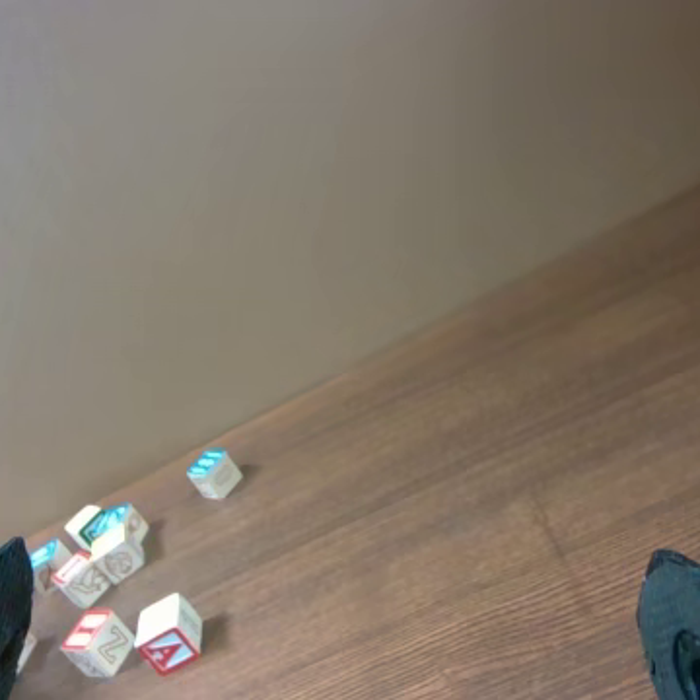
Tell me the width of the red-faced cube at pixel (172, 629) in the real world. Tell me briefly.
Probably around 3.9 centimetres.

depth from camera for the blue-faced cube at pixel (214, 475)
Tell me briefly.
That's 54.0 centimetres.

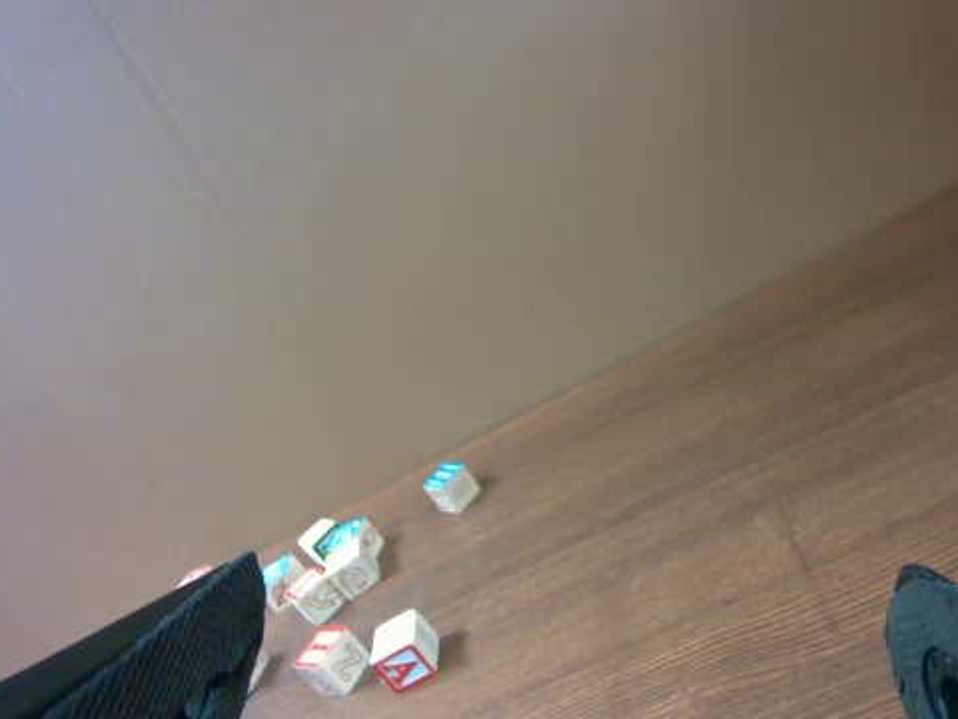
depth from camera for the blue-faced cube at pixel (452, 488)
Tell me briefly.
That's 54.0 centimetres.

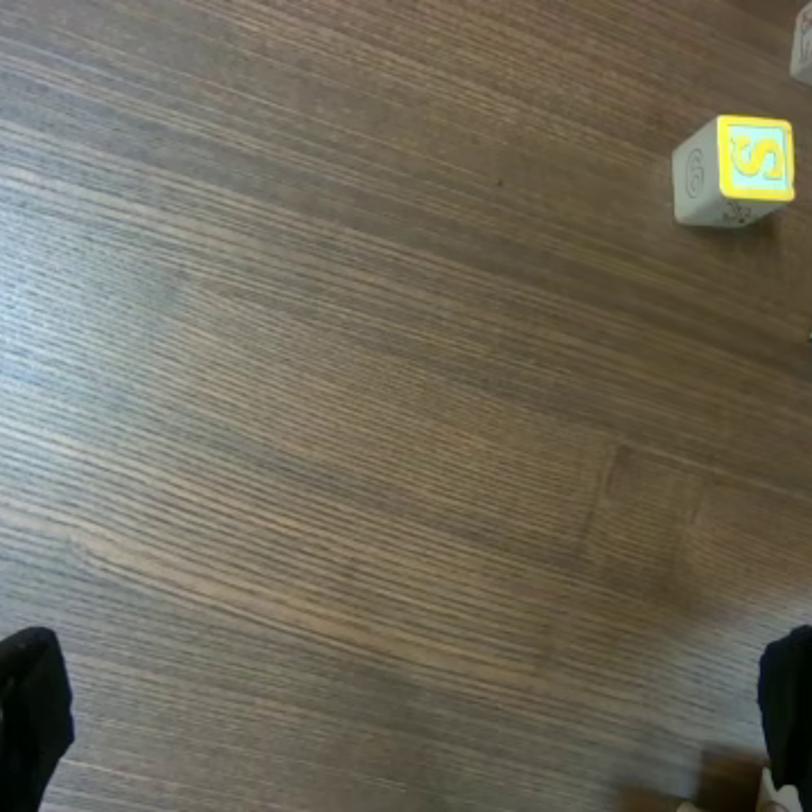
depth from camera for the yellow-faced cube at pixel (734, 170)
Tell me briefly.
That's 25.2 centimetres.

